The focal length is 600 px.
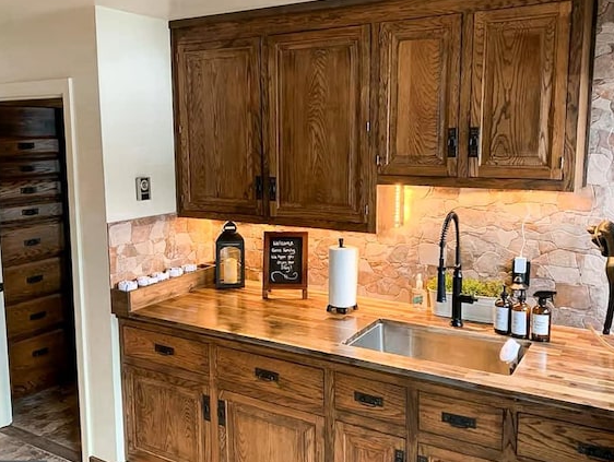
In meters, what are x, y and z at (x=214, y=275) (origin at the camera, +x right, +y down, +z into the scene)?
(-0.52, 0.25, 3.40)

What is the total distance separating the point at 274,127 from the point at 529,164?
1.16m

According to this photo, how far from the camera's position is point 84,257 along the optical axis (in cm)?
301

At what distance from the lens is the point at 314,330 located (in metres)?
2.62

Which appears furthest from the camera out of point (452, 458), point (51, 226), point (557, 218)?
point (51, 226)

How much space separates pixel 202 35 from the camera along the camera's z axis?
2.97m

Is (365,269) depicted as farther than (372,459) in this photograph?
Yes

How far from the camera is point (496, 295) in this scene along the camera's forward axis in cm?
267

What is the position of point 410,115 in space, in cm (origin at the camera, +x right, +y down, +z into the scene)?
(43, -48, 248)

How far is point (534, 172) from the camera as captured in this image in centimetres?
226

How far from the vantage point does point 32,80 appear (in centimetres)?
304

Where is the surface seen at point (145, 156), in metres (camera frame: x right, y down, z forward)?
(-0.80, -0.37, 3.01)

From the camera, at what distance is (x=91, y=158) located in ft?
9.39

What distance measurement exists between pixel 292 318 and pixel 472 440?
0.99 m

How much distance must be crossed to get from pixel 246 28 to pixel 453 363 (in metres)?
1.80

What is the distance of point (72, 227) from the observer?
3001mm

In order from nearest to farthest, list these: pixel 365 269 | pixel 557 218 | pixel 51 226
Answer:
pixel 557 218 → pixel 365 269 → pixel 51 226

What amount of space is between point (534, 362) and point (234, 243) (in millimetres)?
1639

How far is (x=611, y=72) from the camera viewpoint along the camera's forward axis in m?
2.35

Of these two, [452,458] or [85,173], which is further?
[85,173]

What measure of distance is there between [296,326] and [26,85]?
71.8 inches

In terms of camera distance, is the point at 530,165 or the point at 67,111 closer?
the point at 530,165

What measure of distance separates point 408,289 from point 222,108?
1.28 m
